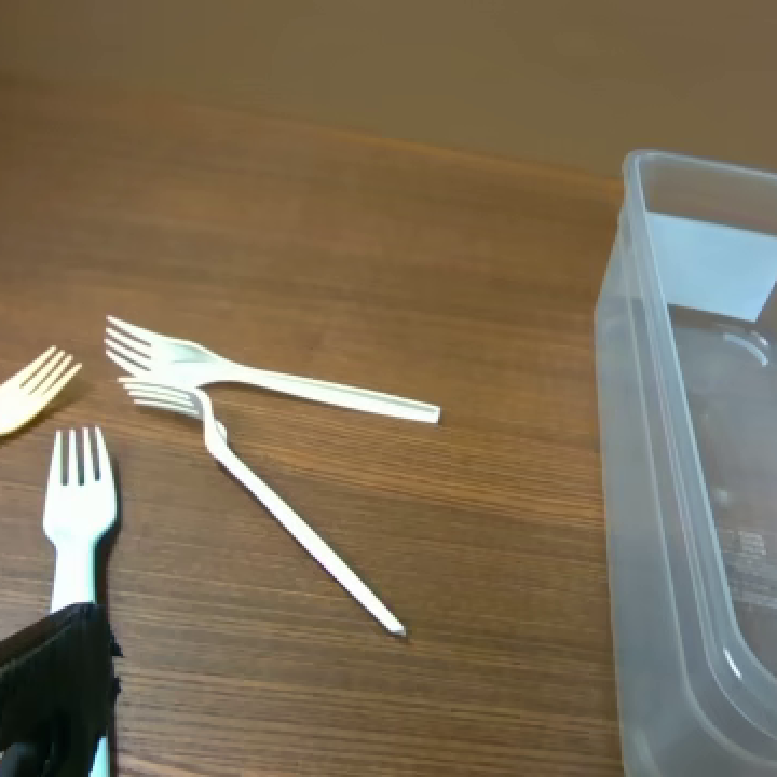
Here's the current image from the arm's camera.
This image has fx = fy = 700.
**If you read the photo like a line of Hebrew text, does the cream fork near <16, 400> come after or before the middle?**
After

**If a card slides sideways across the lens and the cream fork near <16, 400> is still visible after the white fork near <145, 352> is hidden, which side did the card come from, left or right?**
Right

